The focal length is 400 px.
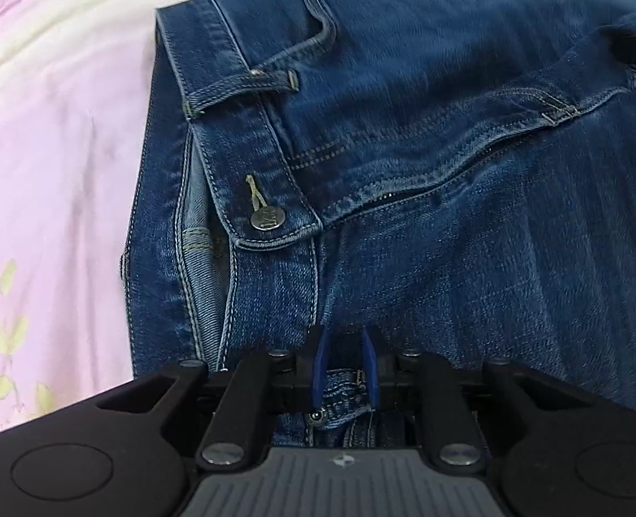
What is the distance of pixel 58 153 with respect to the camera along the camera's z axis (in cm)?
20.7

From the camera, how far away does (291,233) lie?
0.528 ft

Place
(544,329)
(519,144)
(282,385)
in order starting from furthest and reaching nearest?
(519,144) → (544,329) → (282,385)

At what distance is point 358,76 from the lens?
0.188 metres

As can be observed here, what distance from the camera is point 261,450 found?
6.6cm

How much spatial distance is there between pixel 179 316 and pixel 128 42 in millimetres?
212

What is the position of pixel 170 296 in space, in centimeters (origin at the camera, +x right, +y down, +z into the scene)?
(-6.2, 1.6, 15.9)

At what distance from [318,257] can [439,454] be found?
0.354ft

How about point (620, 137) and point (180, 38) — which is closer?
point (620, 137)

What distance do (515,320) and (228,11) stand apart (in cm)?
22.5

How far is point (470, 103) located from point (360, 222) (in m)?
0.091

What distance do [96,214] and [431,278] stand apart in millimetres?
169

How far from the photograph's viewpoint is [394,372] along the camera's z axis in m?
0.102

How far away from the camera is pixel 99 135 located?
8.18 inches

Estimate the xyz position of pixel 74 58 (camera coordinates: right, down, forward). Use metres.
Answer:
(-0.193, -0.151, 0.240)

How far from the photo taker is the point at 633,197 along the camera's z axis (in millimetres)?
156

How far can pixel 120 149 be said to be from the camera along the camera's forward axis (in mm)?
202

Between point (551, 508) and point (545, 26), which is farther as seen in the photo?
point (545, 26)

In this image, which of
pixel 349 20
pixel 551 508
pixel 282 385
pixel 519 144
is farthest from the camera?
pixel 349 20

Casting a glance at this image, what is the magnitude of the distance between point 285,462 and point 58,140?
24.6cm

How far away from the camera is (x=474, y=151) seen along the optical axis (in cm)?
17.2

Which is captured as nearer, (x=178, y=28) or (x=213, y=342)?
(x=213, y=342)

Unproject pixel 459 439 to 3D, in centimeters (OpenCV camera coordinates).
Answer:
(2.5, 3.3, 6.3)
